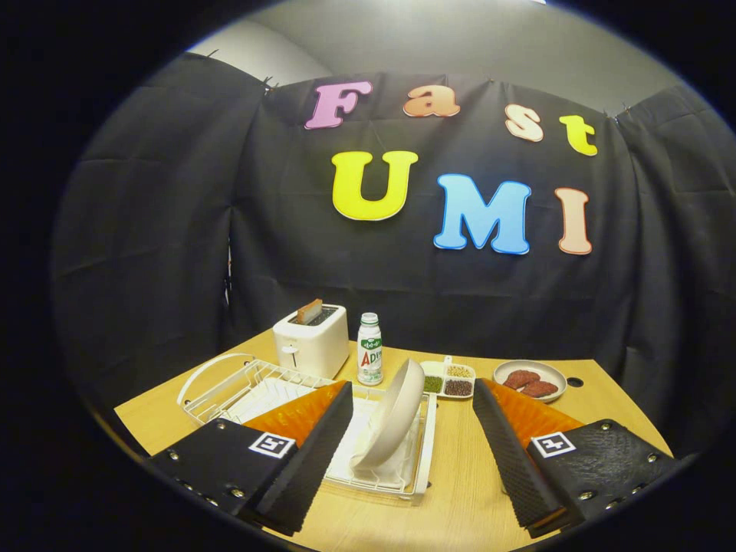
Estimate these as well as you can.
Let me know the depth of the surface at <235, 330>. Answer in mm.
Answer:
1030 mm
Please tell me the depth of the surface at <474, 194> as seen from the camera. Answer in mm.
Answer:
778 mm
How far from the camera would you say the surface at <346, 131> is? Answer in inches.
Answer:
34.5 in
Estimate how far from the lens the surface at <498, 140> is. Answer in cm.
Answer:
73.5 cm
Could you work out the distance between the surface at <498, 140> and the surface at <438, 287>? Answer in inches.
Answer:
27.6 in
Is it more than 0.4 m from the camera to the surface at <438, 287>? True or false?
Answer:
true
